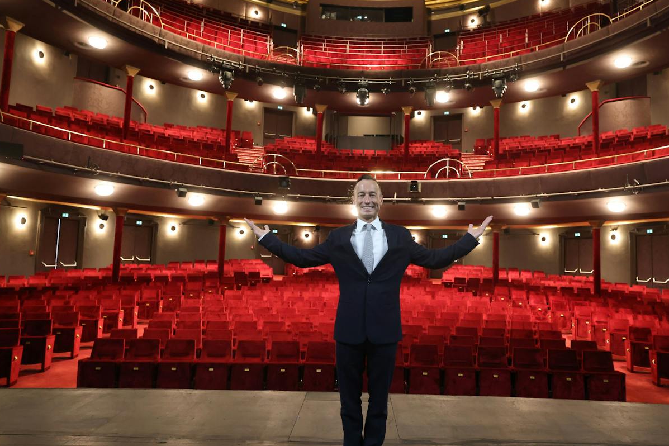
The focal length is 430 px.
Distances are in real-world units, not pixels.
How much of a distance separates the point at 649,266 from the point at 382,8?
17066 mm

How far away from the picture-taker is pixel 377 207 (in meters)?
2.08

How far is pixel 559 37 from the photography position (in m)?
16.7

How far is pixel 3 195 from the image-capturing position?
38.6 ft

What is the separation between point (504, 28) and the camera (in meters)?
19.2

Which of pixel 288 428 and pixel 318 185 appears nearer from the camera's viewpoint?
pixel 288 428

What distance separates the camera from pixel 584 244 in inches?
636

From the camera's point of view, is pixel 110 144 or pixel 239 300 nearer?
pixel 239 300

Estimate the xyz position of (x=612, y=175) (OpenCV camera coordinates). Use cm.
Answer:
(733, -126, 1072)

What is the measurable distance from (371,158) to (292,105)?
6.36m

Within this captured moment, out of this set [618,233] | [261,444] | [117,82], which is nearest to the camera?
[261,444]

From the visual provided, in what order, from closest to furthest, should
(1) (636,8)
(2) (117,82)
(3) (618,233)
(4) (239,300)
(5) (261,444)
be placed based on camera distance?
1. (5) (261,444)
2. (4) (239,300)
3. (1) (636,8)
4. (3) (618,233)
5. (2) (117,82)

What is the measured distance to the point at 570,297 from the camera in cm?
1102

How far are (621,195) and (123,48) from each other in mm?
15047

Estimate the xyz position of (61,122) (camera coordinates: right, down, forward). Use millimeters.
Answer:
(-7631, -2826, 12866)

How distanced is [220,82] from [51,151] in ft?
21.2

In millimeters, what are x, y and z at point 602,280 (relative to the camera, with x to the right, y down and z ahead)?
(10117, 2161, 15364)

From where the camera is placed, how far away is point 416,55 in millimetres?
19786

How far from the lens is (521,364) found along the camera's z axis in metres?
5.47

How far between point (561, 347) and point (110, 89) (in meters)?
17.9

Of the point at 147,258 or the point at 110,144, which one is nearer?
the point at 110,144

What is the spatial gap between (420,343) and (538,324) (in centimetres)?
264

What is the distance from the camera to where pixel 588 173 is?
11.3 metres
